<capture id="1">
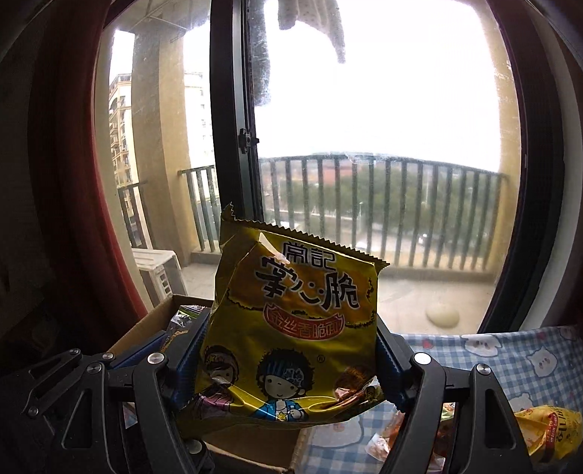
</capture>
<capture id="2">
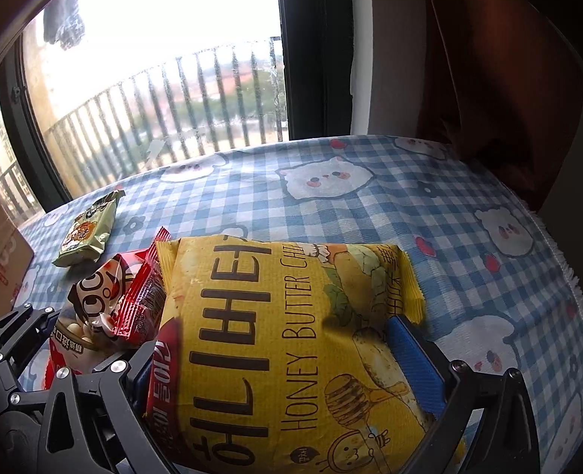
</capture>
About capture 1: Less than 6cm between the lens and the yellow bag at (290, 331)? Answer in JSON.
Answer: {"value": false}
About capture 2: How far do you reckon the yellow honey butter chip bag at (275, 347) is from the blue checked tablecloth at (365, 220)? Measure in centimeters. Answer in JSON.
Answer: {"value_cm": 15.4}
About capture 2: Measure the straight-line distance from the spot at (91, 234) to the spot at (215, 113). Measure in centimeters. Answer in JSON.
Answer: {"value_cm": 39.7}
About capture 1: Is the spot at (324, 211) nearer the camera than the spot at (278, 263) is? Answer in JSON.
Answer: {"value": false}
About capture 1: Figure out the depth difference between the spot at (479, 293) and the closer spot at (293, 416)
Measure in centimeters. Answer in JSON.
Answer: {"value_cm": 44.6}
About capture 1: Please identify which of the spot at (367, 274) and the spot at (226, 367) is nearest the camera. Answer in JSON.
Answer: {"value": "spot at (226, 367)"}
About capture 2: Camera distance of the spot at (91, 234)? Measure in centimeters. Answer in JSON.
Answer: {"value_cm": 17.6}
